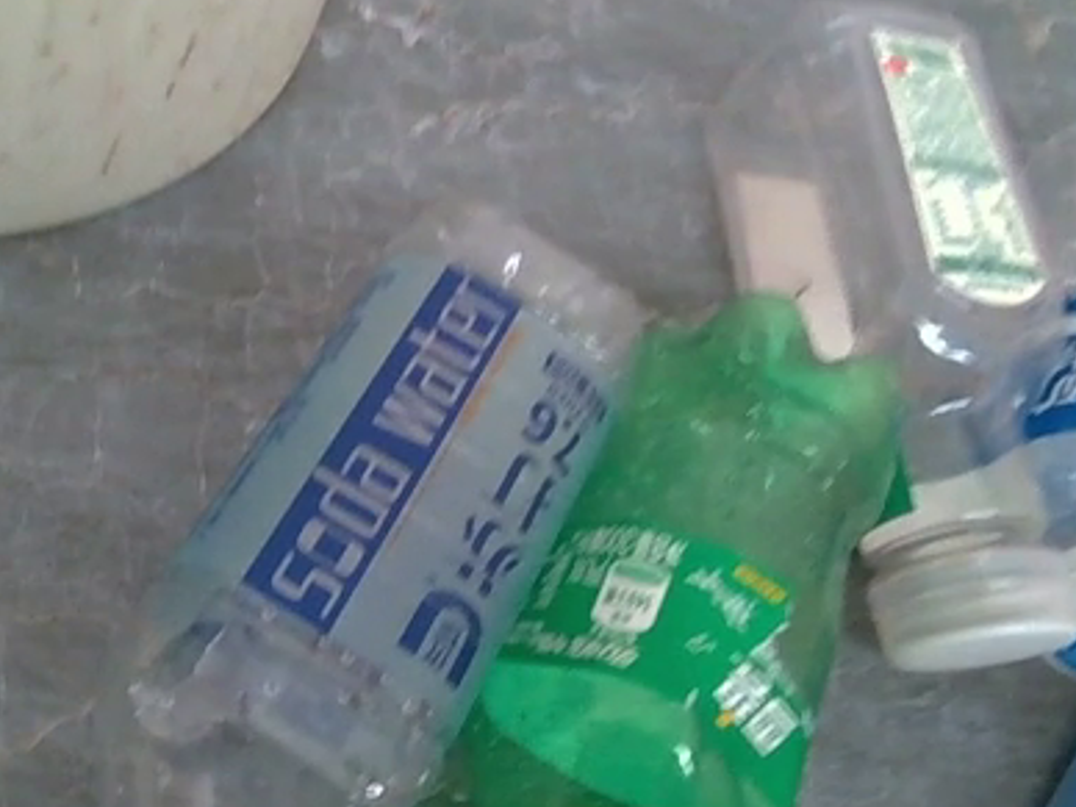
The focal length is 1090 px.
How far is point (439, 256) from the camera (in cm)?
20.6
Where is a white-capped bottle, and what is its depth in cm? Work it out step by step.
Pixel: (863, 156)
Endpoints: (807, 6), (1019, 657)
Size in the image = sqrt((1019 - 807)^2 + (657 - 6)^2) = 685 px
Physical size: about 16.7 cm
Depth = focal length * physical size / size in the image = 1090 * 16.7 / 685 = 26.6 cm
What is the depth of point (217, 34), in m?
0.216
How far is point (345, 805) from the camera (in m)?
0.167
